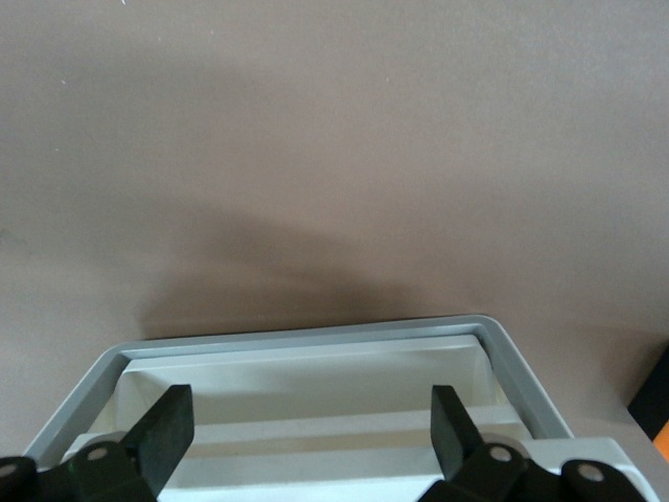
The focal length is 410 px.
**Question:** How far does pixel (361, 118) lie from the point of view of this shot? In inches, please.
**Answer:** 9.3 in

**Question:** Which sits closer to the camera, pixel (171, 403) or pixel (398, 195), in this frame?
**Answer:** pixel (171, 403)

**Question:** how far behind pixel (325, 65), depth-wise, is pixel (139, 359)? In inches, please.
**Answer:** 2.7 in

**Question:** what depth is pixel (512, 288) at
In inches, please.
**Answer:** 11.1 in

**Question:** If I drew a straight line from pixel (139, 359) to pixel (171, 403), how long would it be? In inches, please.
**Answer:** 7.2 in

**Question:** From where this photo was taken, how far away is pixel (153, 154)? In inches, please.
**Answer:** 9.8 in

